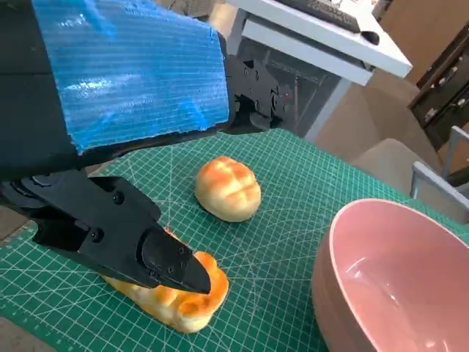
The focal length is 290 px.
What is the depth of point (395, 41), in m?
3.52
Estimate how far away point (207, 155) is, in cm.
39.6
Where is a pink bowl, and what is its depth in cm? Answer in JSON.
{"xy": [399, 282], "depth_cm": 32.4}
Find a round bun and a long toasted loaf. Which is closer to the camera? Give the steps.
Round bun: pixel (229, 188), depth ≈ 30.6 cm
Long toasted loaf: pixel (172, 301), depth ≈ 21.4 cm
Depths: 21.4 < 30.6
Closer to the camera: long toasted loaf
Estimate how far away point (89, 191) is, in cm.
7.6
